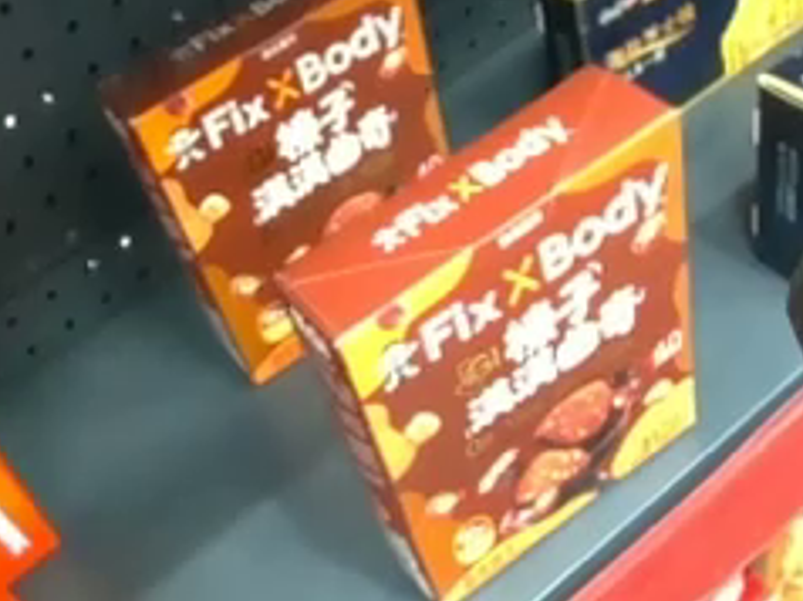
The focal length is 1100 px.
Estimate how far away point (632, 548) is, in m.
0.45
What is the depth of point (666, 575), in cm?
46.4
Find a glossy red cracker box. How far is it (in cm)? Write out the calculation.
Location: (494, 305)
Endpoints: (352, 449), (688, 216)
Span in the image = √((688 − 352)² + (449 − 216)²) = 409 px
Real span ≈ 14.7 cm
Depth = focal length × real span ÷ span in the image = 1100 × 14.7 ÷ 409 = 39.5 cm
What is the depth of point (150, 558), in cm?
51.2
